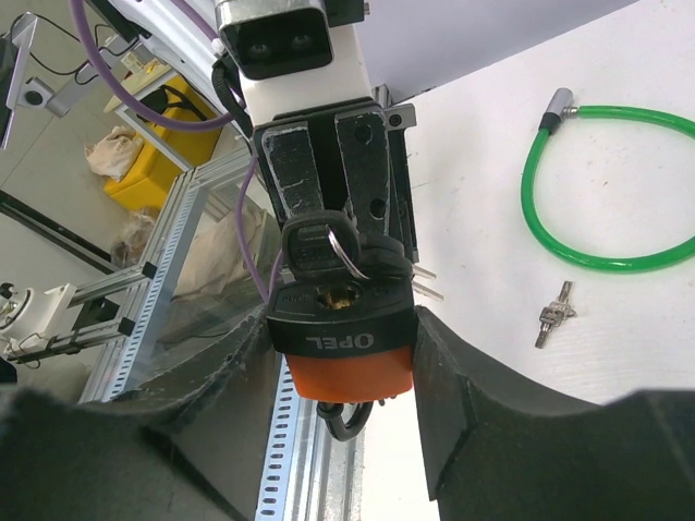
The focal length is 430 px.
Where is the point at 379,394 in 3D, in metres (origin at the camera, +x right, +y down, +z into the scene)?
(0.011, 0.045, 0.142)

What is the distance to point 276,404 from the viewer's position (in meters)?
0.51

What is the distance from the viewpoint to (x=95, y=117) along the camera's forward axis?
2.67m

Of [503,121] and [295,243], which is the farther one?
[503,121]

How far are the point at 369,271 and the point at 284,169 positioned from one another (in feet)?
0.25

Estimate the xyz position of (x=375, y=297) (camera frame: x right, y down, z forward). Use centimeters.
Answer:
(0.9, 1.2, 13.4)

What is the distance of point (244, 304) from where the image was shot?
3.162ft

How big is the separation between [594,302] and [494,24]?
512 millimetres

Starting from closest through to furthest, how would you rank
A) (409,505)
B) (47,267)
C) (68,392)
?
(409,505)
(68,392)
(47,267)

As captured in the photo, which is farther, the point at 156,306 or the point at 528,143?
the point at 156,306

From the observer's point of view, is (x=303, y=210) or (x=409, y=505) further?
(x=409, y=505)

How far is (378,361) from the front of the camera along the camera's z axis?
0.444 ft

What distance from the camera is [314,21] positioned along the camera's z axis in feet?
0.54

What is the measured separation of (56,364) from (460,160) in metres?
0.97

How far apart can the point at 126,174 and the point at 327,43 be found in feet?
9.04

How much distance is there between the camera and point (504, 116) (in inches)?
22.47

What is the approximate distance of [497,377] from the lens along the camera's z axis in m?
0.08

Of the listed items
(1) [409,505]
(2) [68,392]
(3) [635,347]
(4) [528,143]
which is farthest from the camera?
(2) [68,392]

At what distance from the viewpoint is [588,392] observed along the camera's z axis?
1.135 ft

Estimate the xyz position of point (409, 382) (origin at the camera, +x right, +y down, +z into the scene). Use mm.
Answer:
(21, 41, 143)

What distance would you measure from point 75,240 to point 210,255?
1845 millimetres

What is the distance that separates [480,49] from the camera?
0.71 m

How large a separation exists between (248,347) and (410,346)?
0.06 metres
